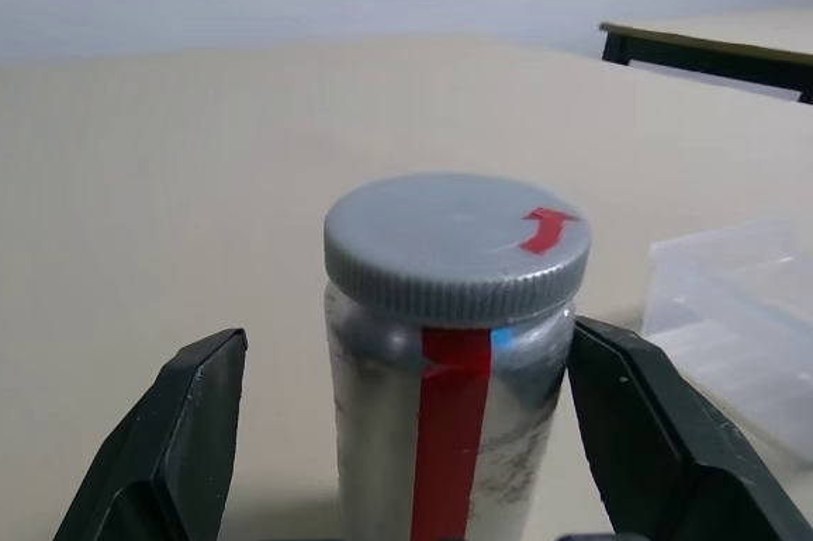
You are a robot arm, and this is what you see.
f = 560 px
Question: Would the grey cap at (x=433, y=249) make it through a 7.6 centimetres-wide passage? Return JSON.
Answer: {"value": true}

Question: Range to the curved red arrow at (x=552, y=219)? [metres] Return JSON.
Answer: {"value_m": 0.099}

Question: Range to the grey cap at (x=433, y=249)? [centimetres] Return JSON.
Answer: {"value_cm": 9.1}

